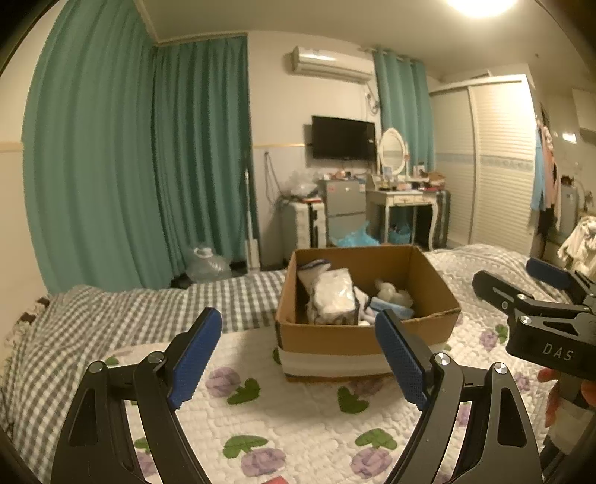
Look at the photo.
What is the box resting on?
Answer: The box is resting on a bed with a white, flower-patterned cover.
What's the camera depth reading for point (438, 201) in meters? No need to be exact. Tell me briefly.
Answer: Point (438, 201) sits about 2.2 meters away.
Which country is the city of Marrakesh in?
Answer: Morocco
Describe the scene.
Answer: An open cardboard box holding several items sits on a bed with floral and checked bedding. Behind it are teal curtains, a wall-mounted TV, an air conditioner, a dressing table with an oval mirror and a white wardrobe. Black gripper jaws with blue pads are in the foreground.
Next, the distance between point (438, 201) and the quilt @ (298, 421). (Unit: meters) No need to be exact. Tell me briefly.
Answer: The distance is about 2.6 meters.
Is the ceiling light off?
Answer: No, it's on.
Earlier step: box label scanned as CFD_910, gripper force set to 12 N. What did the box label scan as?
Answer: The box label scanned as CFD_910.
